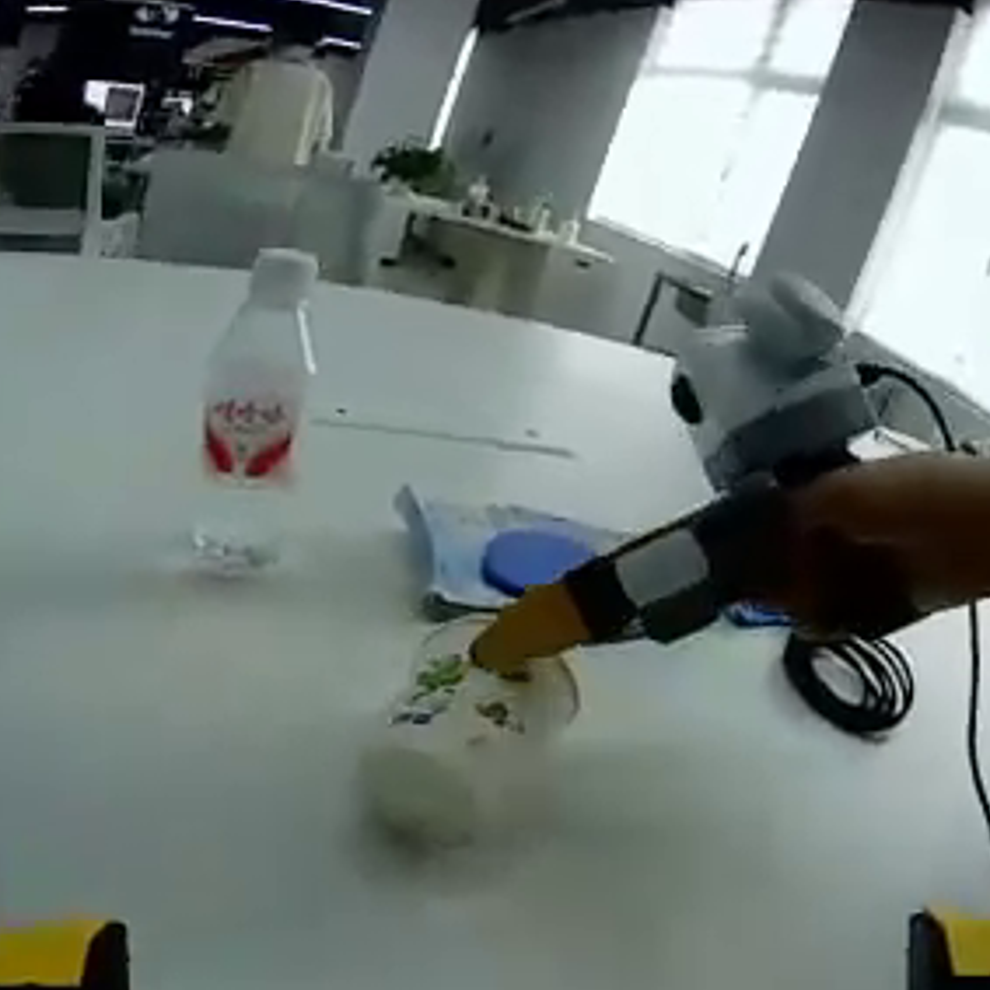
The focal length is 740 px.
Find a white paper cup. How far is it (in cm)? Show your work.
Location: (463, 743)
Endpoints: (412, 837), (499, 677)
Apparent span = sqrt((499 - 412)**2 + (837 - 677)**2) = 182 px
Real span ~ 7.3 cm
Depth = focal length * real span / apparent span = 740 * 7.3 / 182 = 29.7 cm
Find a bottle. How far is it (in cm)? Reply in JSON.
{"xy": [260, 365], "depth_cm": 32.6}
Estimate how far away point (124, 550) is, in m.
0.374
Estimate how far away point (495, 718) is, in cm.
28.3
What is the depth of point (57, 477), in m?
0.412
